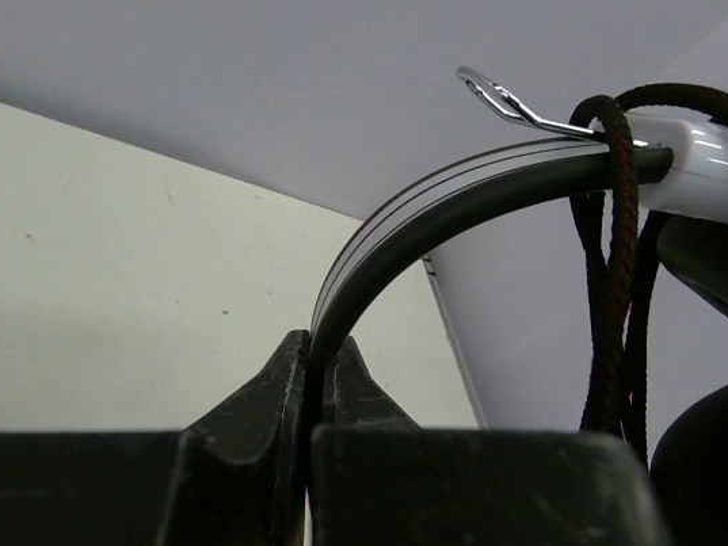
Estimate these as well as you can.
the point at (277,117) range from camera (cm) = 66.2
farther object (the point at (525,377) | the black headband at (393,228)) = point at (525,377)
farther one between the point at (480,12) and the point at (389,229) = point at (480,12)
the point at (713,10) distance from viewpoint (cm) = 68.0
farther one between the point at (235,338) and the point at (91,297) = point at (235,338)
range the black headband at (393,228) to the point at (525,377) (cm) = 75.3
